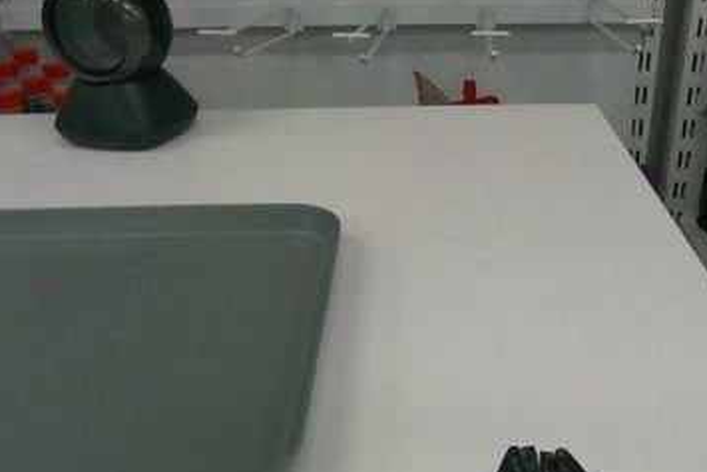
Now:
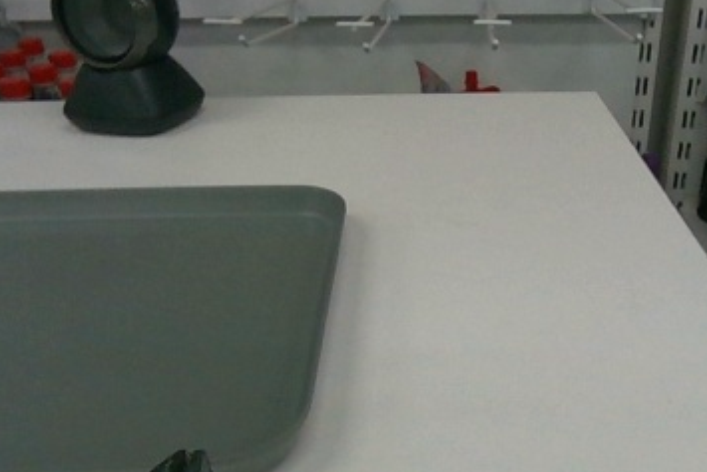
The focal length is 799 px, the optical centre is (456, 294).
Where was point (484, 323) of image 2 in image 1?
[483, 349]
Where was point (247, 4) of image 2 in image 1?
[243, 14]
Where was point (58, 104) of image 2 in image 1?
[50, 117]
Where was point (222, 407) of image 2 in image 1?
[212, 439]
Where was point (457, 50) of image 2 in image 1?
[454, 60]
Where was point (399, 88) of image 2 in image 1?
[396, 100]
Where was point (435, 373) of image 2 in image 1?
[432, 402]
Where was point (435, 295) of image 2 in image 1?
[432, 319]
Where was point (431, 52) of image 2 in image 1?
[428, 62]
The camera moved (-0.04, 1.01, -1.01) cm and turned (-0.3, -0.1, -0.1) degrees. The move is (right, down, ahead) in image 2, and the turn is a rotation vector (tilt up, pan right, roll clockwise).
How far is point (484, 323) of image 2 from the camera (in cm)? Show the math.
Match in image 1: (483, 349)
Lens distortion: small
Corrected for the turn = (483, 349) rotated by (0.3, 0.1, 0.1) degrees = (484, 345)
Parallax in y = 345 - 323 = 22 px
Pixels from centre = 345 - 294 = 51 px
Depth = (focal length × move down - pixels from centre × move ahead) / parallax = (799 × 1.01 - 51 × (-1.01)) / 22 = (806.99 - (-51.51)) / 22 = 858.5 / 22 = 39.0 cm
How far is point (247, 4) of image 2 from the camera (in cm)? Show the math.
Match in image 1: (243, 14)
Lens distortion: small
Corrected for the turn = (243, 14) rotated by (0.3, 0.1, 0.1) degrees = (245, 9)
Parallax in y = 9 - 4 = 5 px, too small to triangulate
Depth ≈ 109.0 cm
